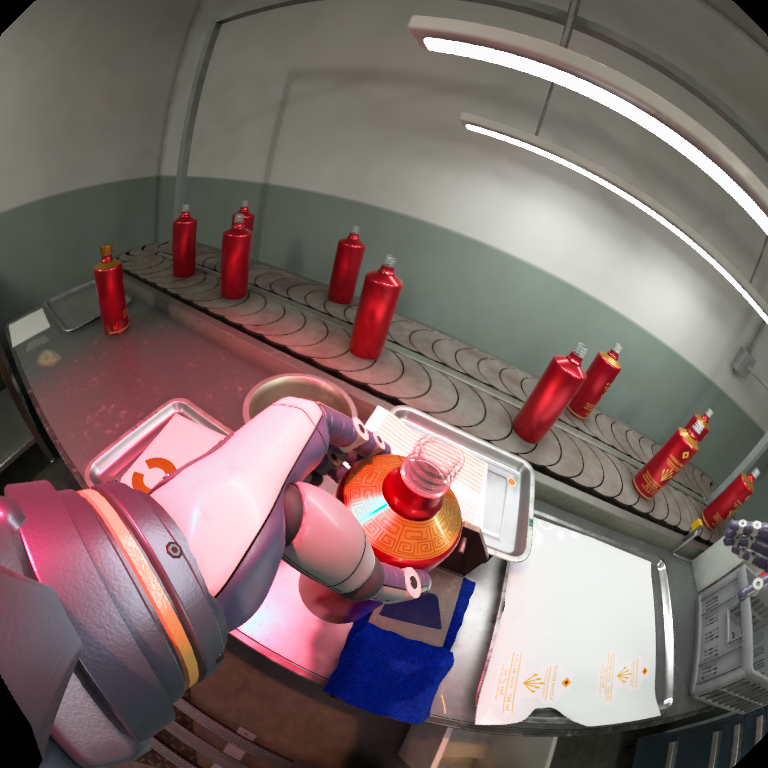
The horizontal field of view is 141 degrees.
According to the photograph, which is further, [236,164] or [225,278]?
[236,164]

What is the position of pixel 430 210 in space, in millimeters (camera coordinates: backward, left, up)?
(-984, -165, 616)

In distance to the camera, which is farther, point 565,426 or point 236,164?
point 236,164

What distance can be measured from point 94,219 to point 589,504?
2.43m

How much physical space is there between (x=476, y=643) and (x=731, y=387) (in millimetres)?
1489

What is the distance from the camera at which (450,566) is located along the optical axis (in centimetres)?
40.1

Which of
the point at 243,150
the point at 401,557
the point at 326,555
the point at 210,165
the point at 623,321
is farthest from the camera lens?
the point at 210,165

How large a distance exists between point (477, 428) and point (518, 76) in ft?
3.76

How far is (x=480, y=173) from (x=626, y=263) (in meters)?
0.59

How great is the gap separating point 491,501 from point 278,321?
25.18 inches

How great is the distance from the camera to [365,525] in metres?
0.15

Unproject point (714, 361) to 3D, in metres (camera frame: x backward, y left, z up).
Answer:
(-0.759, -1.351, 0.092)

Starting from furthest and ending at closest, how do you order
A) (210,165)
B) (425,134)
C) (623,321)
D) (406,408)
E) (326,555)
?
(210,165), (623,321), (425,134), (406,408), (326,555)

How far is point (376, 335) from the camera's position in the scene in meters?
0.68

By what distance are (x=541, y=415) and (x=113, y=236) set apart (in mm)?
2245

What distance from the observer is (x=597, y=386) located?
703mm

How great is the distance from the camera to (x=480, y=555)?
0.36m

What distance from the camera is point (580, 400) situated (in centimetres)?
74.8

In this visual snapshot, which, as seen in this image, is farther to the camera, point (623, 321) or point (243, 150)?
point (243, 150)

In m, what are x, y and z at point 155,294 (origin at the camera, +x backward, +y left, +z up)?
(-0.732, 0.681, 0.267)

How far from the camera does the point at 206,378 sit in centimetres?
60.6

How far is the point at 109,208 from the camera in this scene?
1.09 metres

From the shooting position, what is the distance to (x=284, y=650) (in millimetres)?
272
